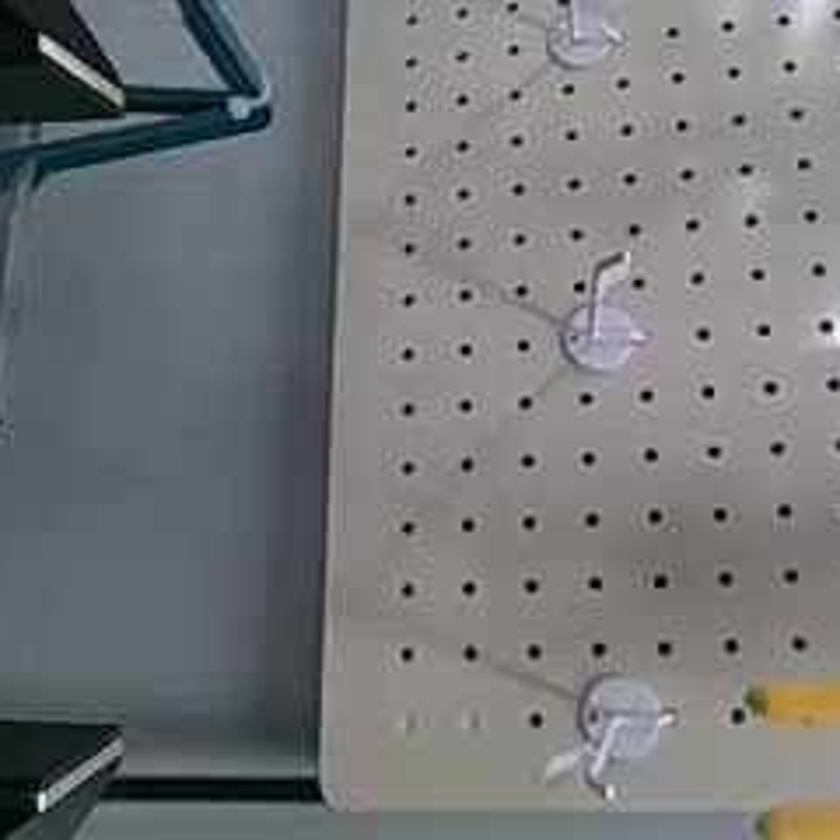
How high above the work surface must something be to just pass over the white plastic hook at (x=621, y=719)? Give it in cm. 11.3 centimeters
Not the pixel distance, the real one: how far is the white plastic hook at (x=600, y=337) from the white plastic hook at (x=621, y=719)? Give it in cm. 17.3 centimeters
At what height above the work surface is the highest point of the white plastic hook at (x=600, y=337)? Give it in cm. 13.0 centimeters
